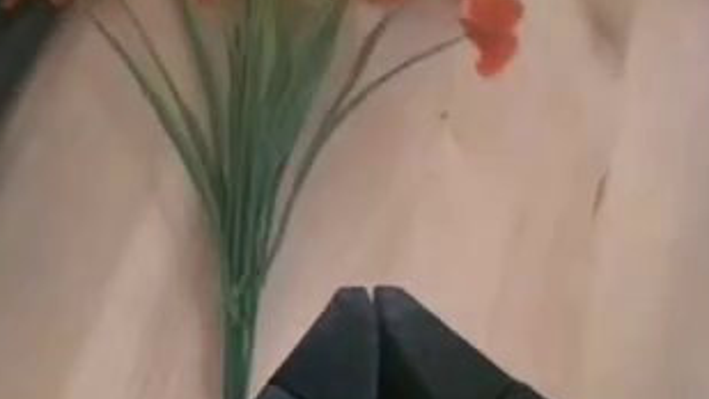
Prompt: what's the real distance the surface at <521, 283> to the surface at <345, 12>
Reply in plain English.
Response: As the crow flies, the surface at <521, 283> to the surface at <345, 12> is 130mm.

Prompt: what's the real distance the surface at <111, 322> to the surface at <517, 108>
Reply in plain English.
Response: As the crow flies, the surface at <111, 322> to the surface at <517, 108> is 201mm.

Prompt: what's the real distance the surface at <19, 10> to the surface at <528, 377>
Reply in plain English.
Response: As the crow flies, the surface at <19, 10> to the surface at <528, 377> is 228mm.

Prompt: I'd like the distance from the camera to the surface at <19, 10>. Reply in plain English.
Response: Judging by eye, the surface at <19, 10> is 230mm from the camera.

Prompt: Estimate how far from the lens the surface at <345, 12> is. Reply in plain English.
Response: The distance from the camera to the surface at <345, 12> is 296mm.

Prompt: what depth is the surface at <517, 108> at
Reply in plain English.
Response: Along the camera's viewing axis, the surface at <517, 108> is 336mm out.

